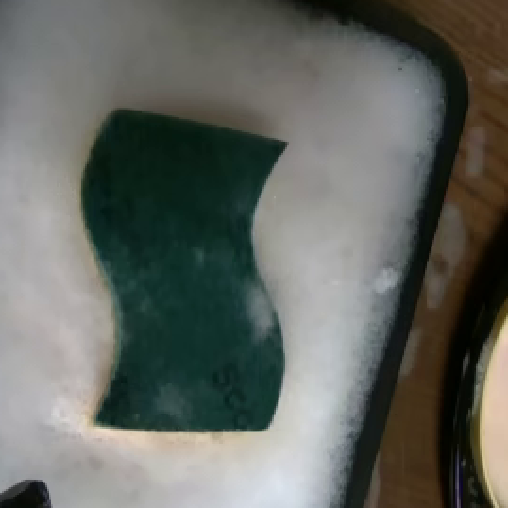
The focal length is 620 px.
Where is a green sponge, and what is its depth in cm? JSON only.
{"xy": [184, 270], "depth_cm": 22.3}
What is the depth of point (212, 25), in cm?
23.3
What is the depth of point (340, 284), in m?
0.252
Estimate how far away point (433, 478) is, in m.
0.312
